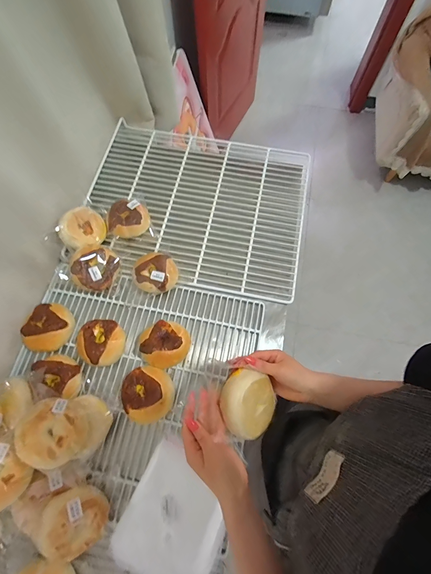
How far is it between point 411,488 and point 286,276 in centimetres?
51.1

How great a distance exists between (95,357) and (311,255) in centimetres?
122.5

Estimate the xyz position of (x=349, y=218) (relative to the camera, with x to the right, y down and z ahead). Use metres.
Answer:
(0.762, -0.392, 1.599)

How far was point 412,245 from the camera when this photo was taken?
1551mm

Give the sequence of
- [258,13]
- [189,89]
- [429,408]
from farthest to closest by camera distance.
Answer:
1. [258,13]
2. [189,89]
3. [429,408]

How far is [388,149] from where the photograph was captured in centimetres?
146.4

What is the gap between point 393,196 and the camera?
5.201ft

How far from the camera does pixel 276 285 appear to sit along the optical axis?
68.9 cm

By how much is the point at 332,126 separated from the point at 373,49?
387mm

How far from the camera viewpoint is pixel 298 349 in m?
1.336

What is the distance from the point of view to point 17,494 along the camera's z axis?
461 millimetres

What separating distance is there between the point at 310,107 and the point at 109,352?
1.919 meters

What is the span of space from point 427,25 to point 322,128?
621 mm

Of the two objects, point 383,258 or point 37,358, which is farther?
point 383,258

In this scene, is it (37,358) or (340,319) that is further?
(340,319)

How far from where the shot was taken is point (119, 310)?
672mm

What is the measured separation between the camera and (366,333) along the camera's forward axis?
1328mm

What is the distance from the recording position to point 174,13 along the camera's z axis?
105.0 centimetres

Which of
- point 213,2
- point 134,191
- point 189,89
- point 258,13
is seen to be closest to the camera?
point 134,191

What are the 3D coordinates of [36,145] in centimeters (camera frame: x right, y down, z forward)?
(-35.7, -28.3, 55.9)

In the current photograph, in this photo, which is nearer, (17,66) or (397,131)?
(17,66)

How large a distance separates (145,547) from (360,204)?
1.783 m

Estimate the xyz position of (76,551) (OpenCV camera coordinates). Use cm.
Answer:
(-22.7, 43.2, 45.6)
